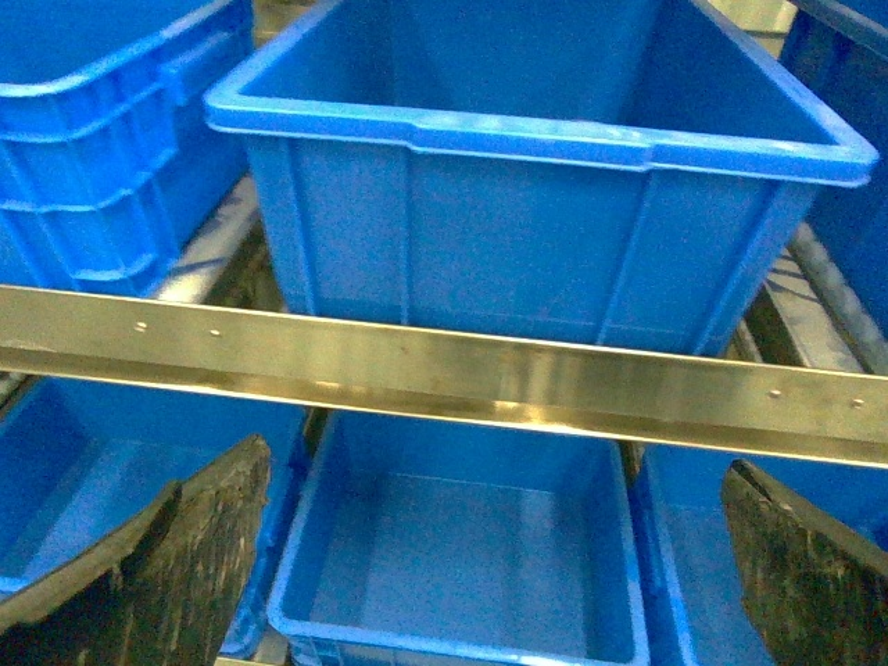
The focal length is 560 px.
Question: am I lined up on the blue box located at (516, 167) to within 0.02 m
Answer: No

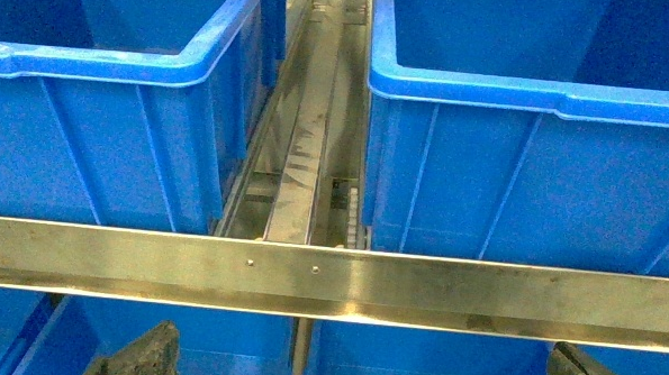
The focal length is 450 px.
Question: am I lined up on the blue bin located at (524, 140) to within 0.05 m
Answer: No

